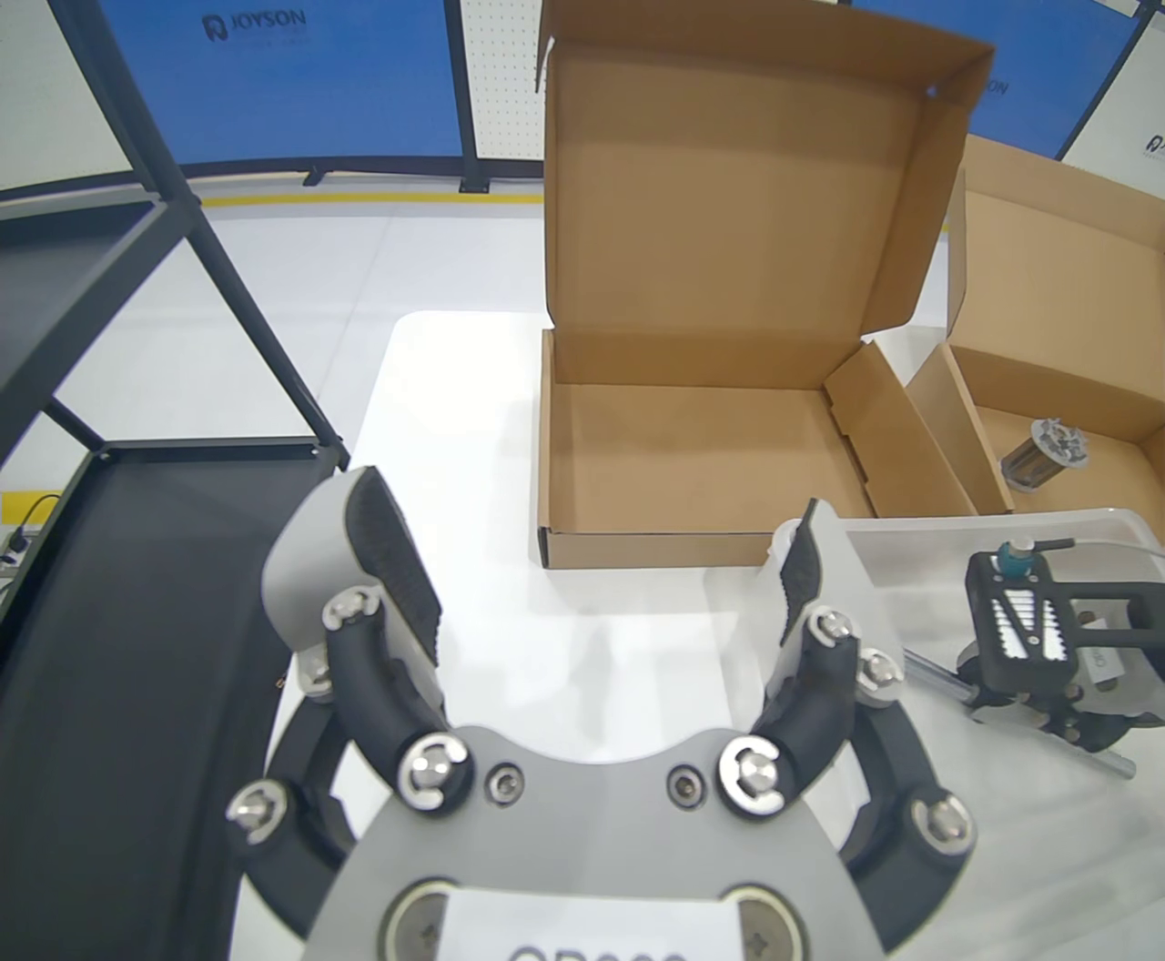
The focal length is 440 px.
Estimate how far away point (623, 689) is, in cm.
29.6
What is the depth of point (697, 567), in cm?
34.9
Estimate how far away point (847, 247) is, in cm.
37.2
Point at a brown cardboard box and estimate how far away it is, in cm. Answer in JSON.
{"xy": [750, 168], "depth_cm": 33.8}
